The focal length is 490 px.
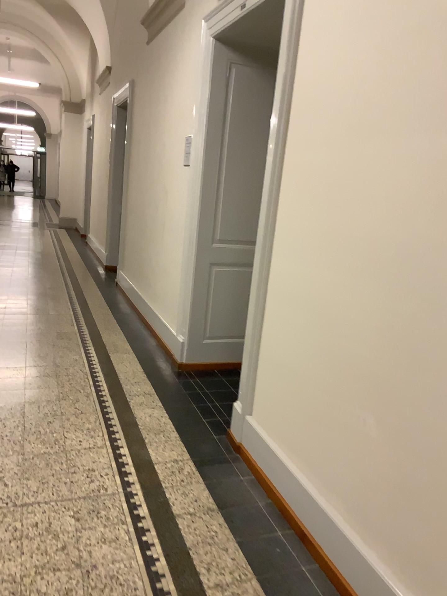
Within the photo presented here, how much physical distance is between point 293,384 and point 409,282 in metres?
0.86

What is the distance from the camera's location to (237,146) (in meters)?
3.50

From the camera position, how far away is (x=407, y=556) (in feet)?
5.03

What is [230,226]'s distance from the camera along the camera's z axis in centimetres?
363

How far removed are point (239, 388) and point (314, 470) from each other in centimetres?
76

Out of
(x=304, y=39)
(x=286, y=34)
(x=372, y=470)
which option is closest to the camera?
(x=372, y=470)

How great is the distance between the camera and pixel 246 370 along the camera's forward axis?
104 inches

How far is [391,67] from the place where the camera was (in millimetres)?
1657

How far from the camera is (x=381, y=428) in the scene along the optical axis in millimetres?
1666

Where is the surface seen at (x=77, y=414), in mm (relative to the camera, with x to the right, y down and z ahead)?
(-850, 717, 2881)

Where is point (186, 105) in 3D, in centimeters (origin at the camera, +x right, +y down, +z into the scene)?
(-30, -152, 402)

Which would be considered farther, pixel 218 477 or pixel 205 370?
pixel 205 370

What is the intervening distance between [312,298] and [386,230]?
533 mm

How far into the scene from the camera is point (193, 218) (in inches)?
138

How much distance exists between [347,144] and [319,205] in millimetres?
285

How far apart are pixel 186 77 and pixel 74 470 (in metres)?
3.09

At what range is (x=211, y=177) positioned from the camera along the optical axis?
11.4ft

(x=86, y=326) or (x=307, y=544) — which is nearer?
(x=307, y=544)

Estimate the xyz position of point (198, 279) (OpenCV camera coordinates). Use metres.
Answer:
(-0.18, -0.09, 3.55)

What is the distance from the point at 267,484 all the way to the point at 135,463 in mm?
656

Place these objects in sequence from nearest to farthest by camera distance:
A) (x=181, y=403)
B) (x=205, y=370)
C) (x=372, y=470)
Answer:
1. (x=372, y=470)
2. (x=181, y=403)
3. (x=205, y=370)

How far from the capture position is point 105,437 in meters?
2.65

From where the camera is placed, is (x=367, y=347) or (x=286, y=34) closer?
(x=367, y=347)
